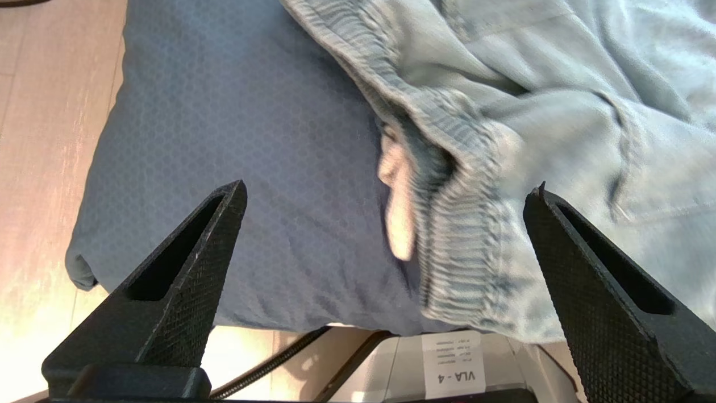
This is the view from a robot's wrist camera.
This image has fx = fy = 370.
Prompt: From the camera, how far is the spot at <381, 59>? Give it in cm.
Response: Approximately 24.1cm.

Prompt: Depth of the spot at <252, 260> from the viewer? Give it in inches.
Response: Close to 10.6in.

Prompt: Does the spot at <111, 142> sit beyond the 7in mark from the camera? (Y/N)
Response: Y

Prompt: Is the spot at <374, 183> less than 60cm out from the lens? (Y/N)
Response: Y

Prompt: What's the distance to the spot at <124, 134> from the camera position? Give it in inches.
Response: 10.5in from the camera.

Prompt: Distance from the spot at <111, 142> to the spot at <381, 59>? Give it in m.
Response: Approximately 0.204m.

